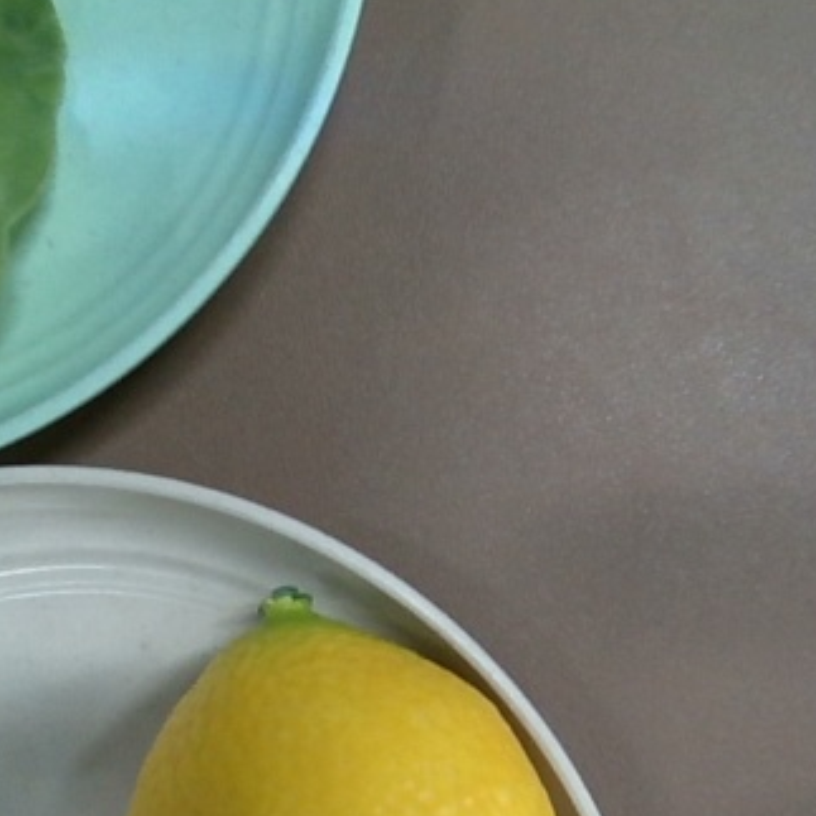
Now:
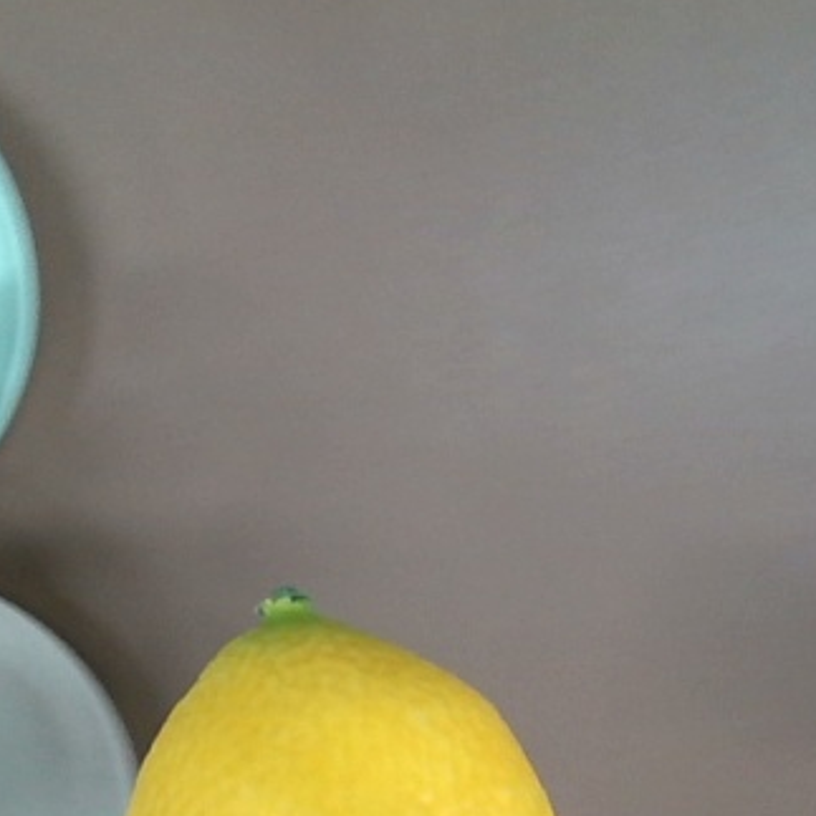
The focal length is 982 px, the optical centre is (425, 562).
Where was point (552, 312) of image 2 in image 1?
out of view
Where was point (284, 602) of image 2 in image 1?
moved
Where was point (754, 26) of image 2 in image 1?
out of view
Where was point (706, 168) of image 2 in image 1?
out of view
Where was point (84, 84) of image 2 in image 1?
out of view
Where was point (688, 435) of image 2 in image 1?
out of view
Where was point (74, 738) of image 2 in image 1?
out of view
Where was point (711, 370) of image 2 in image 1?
out of view
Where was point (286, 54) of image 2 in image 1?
out of view
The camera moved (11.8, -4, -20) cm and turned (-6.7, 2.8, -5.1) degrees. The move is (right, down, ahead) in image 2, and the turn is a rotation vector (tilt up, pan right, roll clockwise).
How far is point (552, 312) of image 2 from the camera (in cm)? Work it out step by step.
Same point in image 1: out of view, so can't triangulate
Estimated depth ≈ 37.0 cm
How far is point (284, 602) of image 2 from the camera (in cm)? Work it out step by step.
Same point in image 1: it moved, so can't triangulate
Estimated depth ≈ 16.2 cm
